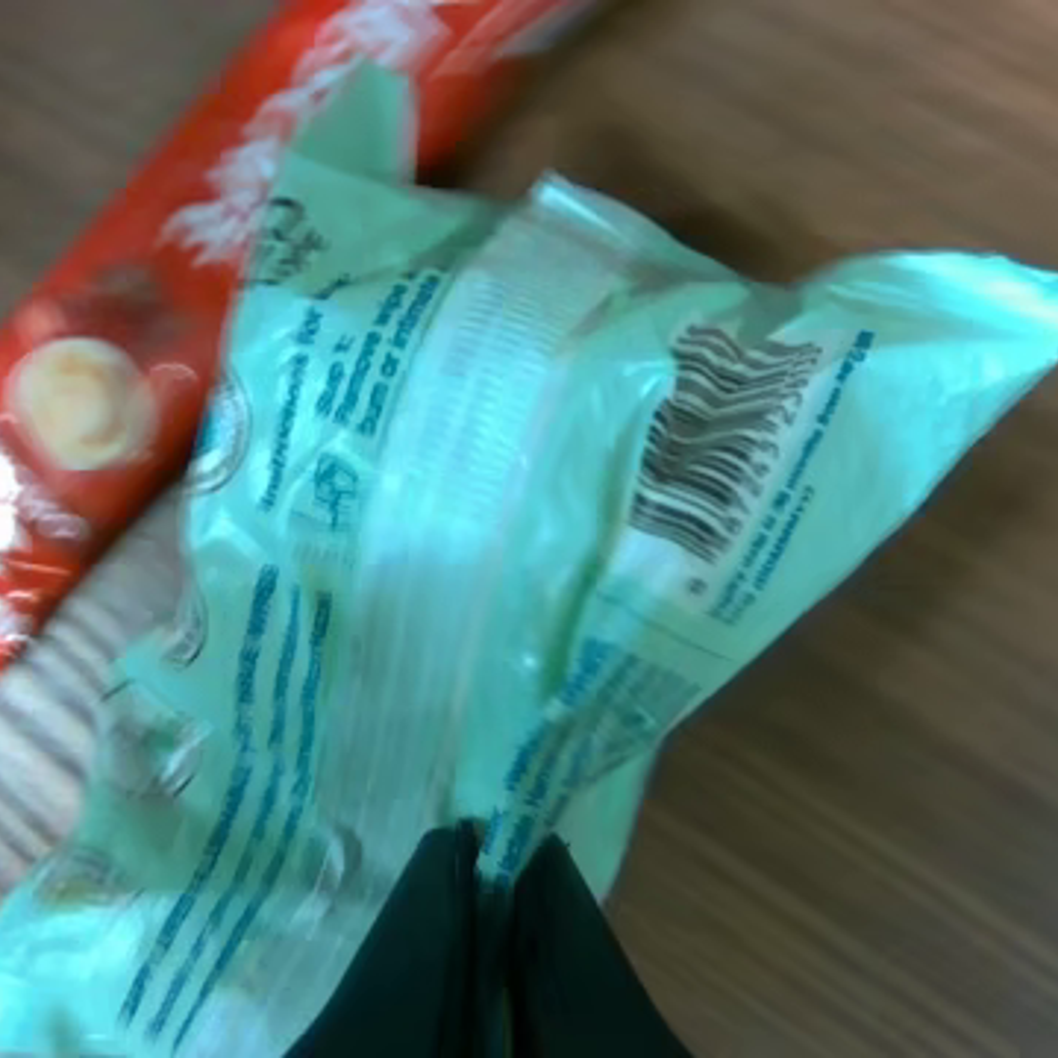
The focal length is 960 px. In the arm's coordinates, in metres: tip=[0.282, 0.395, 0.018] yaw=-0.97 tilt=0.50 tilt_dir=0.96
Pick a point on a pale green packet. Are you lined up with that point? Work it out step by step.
Pale green packet: at (571, 445)
Spot straight below the gripper: (535, 806)
Gap right in the picture ~ 0.007 m
Gap up in the picture ~ 0.042 m
Picture right, in the arm's axes = (cos(yaw), sin(yaw)) = (cos(-0.97), sin(-0.97)) = (0.565, -0.825)
Picture up, in the arm's axes = (-sin(yaw), cos(yaw)) = (0.825, 0.565)
Move = gap right * picture right + gap up * picture up = 0.007 * (0.565, -0.825) + 0.042 * (0.825, 0.565) = (0.039, 0.018) m
New position = tip + move = (0.282, 0.395) + (0.039, 0.018) = (0.321, 0.413) m
Distance to move = sqrt(0.039**2 + 0.018**2) = 0.043 m
Lined up (within 0.02 m)? 0.043 >= 0.02, so no
